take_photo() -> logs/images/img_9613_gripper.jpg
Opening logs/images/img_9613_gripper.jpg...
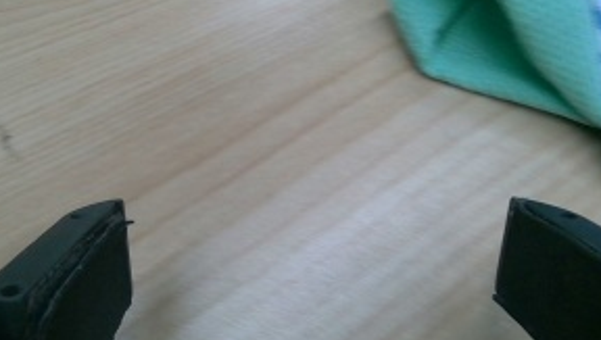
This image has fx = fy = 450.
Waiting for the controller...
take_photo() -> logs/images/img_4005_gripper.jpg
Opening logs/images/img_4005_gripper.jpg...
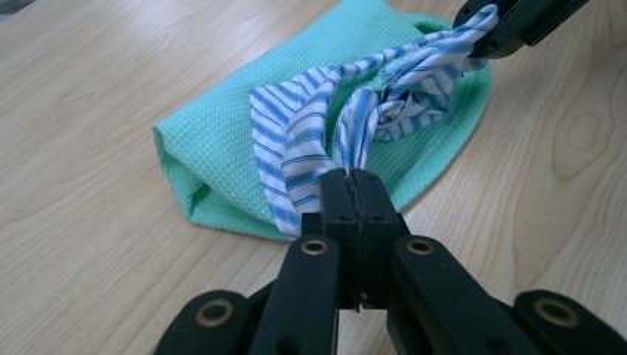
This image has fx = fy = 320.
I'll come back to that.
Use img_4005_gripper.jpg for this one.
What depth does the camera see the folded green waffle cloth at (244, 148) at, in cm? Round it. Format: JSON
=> {"estimate_cm": 15}
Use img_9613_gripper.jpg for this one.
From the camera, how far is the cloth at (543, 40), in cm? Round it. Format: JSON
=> {"estimate_cm": 13}
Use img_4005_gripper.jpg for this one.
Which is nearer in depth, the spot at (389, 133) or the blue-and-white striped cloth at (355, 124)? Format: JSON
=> {"estimate": "blue-and-white striped cloth at (355, 124)"}
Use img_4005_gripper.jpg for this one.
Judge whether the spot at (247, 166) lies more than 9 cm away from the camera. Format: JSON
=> {"estimate": true}
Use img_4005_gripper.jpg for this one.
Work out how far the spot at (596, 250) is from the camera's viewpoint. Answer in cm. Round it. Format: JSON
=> {"estimate_cm": 13}
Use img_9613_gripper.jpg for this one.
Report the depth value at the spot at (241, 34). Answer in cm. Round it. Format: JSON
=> {"estimate_cm": 16}
